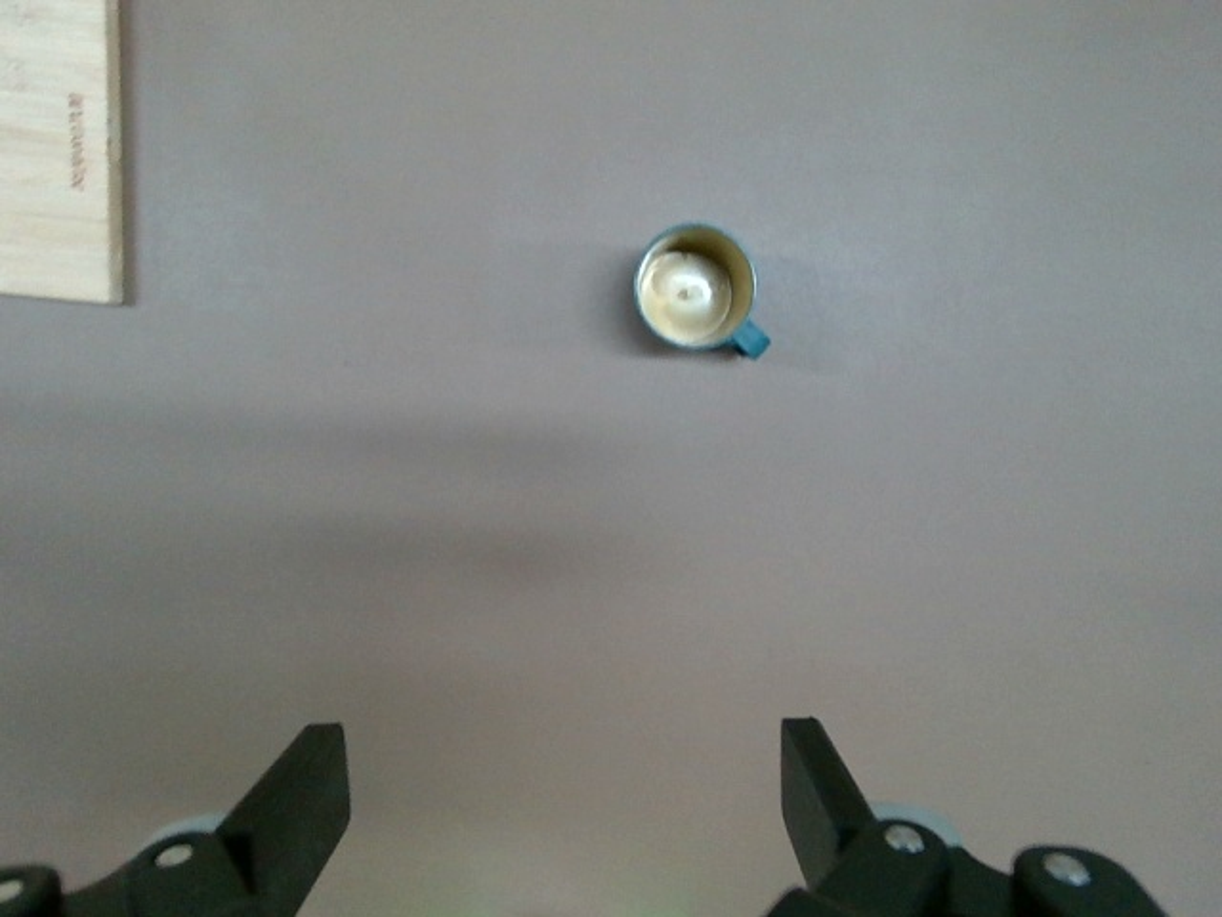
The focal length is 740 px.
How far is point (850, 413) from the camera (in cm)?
59.5
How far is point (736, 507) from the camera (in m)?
0.61
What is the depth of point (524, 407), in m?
0.60
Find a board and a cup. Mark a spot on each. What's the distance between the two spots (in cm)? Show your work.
Board: at (62, 153), depth ≈ 56.5 cm
Cup: at (694, 276), depth ≈ 57.5 cm
Gap in the image plane ≈ 49.7 cm
Depth gap = 57.5 - 56.5 = 1.0 cm
Straight-line distance = √(gap in the image plane² + depth gap²) = √(49.7² + 1.0²) = 49.7 cm
